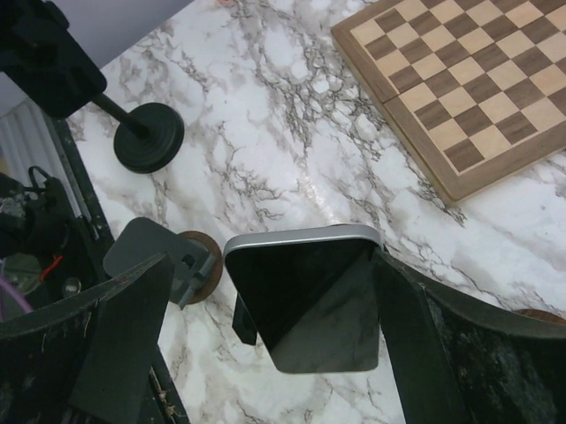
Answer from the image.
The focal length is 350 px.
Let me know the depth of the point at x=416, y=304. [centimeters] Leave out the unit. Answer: 9.7
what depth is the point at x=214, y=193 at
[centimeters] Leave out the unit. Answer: 46.7
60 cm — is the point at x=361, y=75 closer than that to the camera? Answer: yes
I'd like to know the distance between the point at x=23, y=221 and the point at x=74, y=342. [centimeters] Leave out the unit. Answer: 43.0
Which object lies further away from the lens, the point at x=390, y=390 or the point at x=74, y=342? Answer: point at x=390, y=390
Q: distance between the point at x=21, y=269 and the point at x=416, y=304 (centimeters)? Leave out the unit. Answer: 57.9
